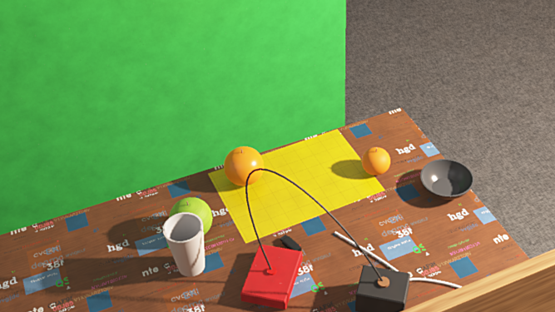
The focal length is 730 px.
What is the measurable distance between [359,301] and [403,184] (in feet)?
1.096

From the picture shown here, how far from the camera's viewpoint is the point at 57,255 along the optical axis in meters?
1.423

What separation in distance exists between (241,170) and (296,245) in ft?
0.652

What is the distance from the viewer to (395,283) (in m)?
1.259

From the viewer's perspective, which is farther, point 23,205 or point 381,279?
point 23,205

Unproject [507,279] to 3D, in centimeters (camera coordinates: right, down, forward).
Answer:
(28.3, 15.2, 88.2)

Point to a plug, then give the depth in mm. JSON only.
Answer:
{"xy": [290, 243], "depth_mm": 1392}

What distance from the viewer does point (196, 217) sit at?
132.3 centimetres

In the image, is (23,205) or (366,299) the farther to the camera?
(23,205)

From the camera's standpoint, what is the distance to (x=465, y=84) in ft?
8.905

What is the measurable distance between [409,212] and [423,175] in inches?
3.47

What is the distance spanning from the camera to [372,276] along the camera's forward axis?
1273 millimetres

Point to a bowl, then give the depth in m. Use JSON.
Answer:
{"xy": [447, 179], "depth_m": 1.502}

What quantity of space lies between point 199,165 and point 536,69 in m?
1.470

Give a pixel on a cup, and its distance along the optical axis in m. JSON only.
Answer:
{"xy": [189, 250], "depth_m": 1.302}

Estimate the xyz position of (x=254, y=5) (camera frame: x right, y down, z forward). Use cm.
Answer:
(-5.5, -35.9, 174.0)

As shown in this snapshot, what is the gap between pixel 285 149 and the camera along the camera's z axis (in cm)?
160.2

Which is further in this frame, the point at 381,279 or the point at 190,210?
the point at 190,210

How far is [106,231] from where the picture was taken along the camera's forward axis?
4.787 feet

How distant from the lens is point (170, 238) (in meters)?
1.338
